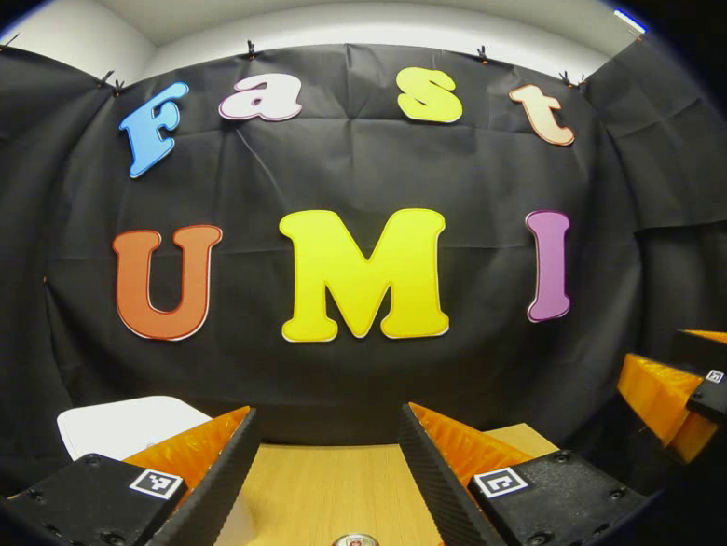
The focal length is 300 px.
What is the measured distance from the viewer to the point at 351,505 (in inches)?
14.68

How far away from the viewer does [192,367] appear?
526 mm

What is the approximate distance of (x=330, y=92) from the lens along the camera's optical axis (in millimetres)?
625

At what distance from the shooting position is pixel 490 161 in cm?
61.9

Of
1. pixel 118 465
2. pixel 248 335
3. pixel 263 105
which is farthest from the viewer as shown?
pixel 263 105

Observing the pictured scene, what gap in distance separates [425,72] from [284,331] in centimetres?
84.6

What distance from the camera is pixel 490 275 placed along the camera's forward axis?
581 mm

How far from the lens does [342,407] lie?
1.786ft

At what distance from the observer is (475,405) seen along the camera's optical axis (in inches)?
22.41

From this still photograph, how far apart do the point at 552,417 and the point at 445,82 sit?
3.425 ft

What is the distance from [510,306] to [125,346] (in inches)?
34.53

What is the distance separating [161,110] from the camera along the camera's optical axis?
1.899ft

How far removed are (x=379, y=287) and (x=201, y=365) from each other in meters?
0.412

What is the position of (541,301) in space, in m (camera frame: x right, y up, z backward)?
(0.394, -0.064, -0.574)

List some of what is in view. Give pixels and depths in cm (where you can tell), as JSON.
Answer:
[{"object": "wooden table", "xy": [310, 494], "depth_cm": 40.3}, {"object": "white bin", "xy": [129, 424]}]

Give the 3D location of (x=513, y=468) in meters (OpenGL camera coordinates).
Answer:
(0.050, -0.068, -0.066)

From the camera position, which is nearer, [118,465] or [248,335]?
[118,465]
